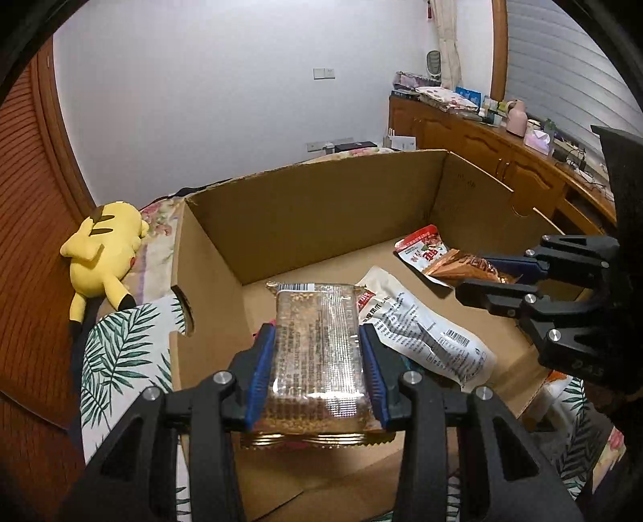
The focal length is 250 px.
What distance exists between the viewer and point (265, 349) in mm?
98

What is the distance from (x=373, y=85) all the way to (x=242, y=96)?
1.057m

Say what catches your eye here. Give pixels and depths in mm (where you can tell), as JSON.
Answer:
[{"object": "open cardboard box", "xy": [321, 209], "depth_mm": 253}, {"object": "long white pouch", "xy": [422, 333], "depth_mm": 212}, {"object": "copper foil packet", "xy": [461, 266], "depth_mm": 138}, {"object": "yellow plush toy", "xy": [105, 249]}, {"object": "red-and-white pouch", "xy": [422, 249], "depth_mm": 297}, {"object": "clear-wrapped cracker pack", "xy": [317, 349]}]

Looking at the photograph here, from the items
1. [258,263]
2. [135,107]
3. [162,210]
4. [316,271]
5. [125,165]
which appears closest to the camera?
[258,263]

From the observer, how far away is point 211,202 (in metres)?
0.202

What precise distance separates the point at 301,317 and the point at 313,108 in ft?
6.370

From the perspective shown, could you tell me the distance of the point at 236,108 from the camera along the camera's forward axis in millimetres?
1403

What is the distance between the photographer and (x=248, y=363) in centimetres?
8.8

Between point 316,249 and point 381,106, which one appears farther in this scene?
point 381,106

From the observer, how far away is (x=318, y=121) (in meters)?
1.707

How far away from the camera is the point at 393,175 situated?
25.6 centimetres

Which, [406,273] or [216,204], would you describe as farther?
[406,273]

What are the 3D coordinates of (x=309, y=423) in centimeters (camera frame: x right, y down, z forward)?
(-0.4, 6.2, 8.4)

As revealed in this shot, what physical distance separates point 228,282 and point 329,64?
1.918 m

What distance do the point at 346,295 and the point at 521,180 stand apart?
1437mm

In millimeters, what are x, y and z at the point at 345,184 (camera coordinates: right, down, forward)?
(26, -85, 243)

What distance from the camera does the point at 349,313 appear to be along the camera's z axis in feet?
0.413

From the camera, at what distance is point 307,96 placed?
153.0 cm
